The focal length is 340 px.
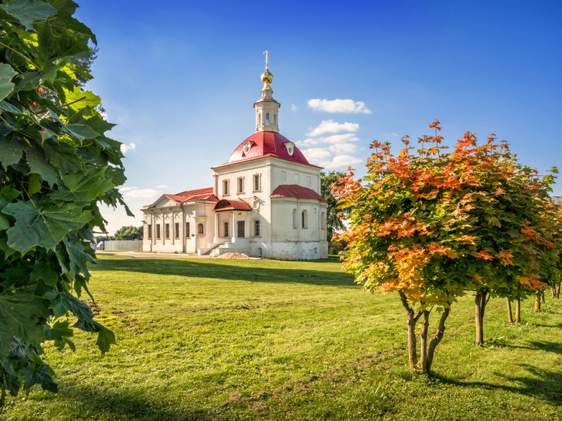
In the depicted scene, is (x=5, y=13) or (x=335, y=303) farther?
(x=335, y=303)

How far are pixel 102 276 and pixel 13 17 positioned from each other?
15763mm

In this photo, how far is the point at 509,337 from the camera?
7613 mm

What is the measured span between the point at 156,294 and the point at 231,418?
7953 millimetres

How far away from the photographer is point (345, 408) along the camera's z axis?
169 inches

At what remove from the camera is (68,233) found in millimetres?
1699

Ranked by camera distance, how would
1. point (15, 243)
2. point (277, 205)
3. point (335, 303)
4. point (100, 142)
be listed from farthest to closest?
1. point (277, 205)
2. point (335, 303)
3. point (100, 142)
4. point (15, 243)

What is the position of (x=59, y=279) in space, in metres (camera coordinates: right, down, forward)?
(-1.08, 0.34, 1.67)

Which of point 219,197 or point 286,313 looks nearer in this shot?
point 286,313

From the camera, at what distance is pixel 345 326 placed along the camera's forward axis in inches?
323

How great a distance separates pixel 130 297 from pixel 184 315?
285 centimetres

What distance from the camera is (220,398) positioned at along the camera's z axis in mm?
4402

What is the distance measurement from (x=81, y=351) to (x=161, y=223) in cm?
3917

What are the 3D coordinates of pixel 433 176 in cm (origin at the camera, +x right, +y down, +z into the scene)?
(226, -50, 504)

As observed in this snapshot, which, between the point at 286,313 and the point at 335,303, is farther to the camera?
the point at 335,303

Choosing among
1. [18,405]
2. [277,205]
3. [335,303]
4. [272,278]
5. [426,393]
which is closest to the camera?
[18,405]

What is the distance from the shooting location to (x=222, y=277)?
656 inches

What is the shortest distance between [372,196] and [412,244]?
3.39ft

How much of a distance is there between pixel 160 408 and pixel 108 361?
1861 millimetres

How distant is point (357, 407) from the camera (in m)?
4.35

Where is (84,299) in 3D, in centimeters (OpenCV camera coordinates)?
(-533, 241, 920)

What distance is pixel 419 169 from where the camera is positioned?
204 inches

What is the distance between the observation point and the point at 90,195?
1.36 m
